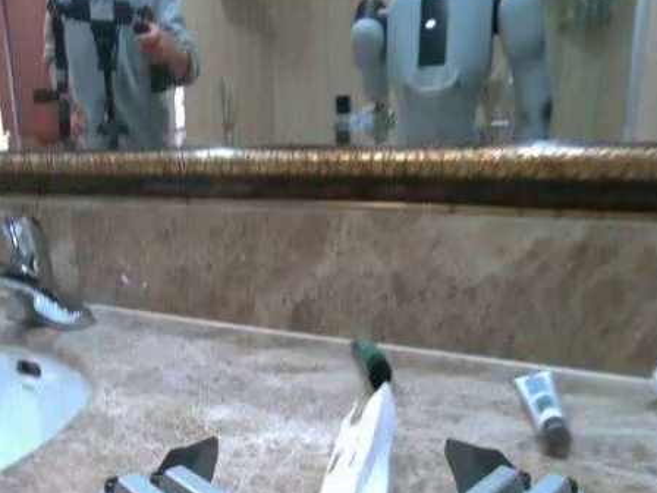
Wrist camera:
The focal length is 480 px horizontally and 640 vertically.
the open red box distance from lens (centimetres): no open red box in this image
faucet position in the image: (18, 278)
